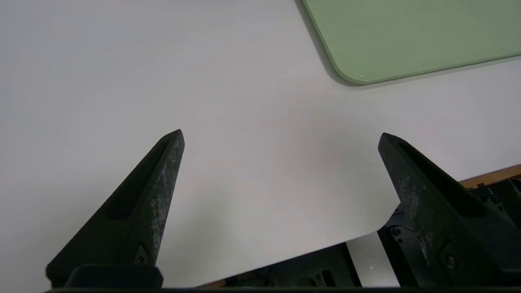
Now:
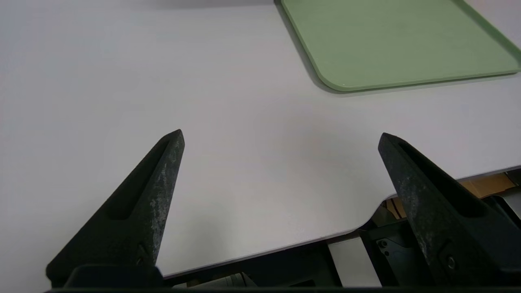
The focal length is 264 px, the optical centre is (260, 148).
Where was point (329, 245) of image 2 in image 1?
hidden
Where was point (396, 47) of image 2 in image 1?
[417, 26]
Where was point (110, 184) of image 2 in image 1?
hidden
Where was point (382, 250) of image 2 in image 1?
[396, 238]
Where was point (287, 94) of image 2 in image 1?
[301, 90]
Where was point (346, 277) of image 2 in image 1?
[360, 267]
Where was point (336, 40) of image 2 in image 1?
[352, 22]
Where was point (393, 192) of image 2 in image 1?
hidden
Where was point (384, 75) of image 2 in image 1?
[403, 62]
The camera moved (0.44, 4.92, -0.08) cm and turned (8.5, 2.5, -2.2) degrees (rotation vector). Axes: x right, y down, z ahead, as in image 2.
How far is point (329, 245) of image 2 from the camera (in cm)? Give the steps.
Same point in image 1: hidden, so can't triangulate
Depth by eye ≈ 32.7 cm
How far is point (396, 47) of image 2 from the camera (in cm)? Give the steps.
Same point in image 1: (417, 26)
Lens distortion: small
Without the rotation = (417, 26) rotated by (-8.5, -2.5, 2.2) degrees = (398, 78)
Disparity in y = 78 - 47 = 31 px
Pixels from centre = 78 - 148 = -70 px
Depth = (focal length × move down - pixels from centre × move ahead) / disparity = (264 × 4.92 - (-70) × (-0.08)) / 31 = (1298.88 - 5.6) / 31 = 1293.28 / 31 = 41.7 cm
